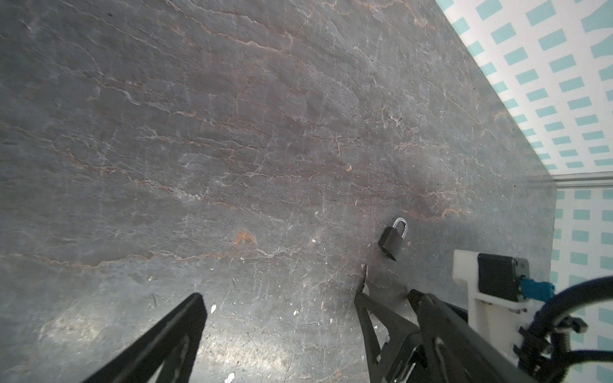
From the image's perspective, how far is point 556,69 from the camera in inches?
16.66

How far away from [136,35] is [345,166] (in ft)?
0.714

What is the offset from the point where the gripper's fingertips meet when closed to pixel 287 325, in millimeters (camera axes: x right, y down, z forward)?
(-22, 80, 118)

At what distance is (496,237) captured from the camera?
43.5 centimetres

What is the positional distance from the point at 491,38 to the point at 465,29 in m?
0.053

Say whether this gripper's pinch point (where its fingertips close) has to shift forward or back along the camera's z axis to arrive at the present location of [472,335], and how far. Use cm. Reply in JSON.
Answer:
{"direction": "back", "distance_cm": 2.6}

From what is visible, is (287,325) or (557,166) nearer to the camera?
(287,325)

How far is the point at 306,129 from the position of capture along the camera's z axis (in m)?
0.233

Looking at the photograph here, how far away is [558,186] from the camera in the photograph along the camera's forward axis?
645 mm

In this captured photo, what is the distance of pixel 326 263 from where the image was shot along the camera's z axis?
0.778ft

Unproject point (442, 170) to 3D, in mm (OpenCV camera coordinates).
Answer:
(217, -22, 352)

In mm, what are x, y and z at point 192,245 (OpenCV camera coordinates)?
(-97, 47, 176)

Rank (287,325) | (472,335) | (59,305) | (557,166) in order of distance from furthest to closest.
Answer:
1. (557,166)
2. (287,325)
3. (59,305)
4. (472,335)

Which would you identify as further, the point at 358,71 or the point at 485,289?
the point at 358,71

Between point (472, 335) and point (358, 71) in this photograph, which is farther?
point (358, 71)

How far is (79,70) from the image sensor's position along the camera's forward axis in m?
0.148

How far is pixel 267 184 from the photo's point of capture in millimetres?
209

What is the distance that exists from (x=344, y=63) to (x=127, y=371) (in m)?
0.292

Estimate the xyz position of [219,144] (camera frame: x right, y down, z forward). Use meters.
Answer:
(-0.081, -0.034, 0.190)

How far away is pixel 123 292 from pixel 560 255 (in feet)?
3.172

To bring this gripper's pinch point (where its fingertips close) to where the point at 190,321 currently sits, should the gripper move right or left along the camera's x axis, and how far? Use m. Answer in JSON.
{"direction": "left", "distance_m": 0.049}

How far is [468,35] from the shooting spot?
431mm

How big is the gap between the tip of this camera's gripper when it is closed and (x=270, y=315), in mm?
134

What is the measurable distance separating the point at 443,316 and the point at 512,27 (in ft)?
1.810

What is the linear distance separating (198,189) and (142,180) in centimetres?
3.8

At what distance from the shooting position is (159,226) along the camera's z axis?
0.546 feet

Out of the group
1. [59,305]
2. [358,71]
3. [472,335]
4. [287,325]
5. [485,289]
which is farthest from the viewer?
[358,71]
